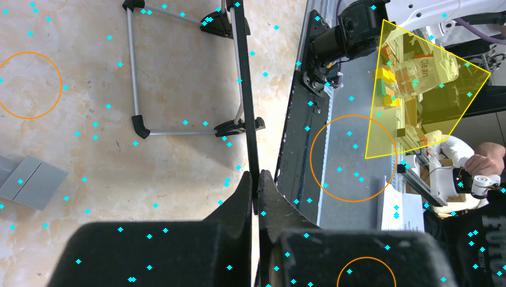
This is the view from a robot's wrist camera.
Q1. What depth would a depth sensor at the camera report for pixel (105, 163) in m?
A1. 0.248 m

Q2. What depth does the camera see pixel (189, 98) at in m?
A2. 0.324 m

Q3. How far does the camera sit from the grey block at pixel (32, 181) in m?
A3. 0.185 m

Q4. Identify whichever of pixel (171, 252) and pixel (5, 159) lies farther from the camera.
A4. pixel (5, 159)

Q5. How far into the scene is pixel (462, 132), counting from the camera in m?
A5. 2.925 m

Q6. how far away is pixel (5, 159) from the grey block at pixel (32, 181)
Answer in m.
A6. 0.039 m

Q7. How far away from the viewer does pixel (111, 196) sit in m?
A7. 0.248 m

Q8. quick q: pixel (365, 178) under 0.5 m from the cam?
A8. no

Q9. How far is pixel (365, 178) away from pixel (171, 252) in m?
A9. 0.673 m

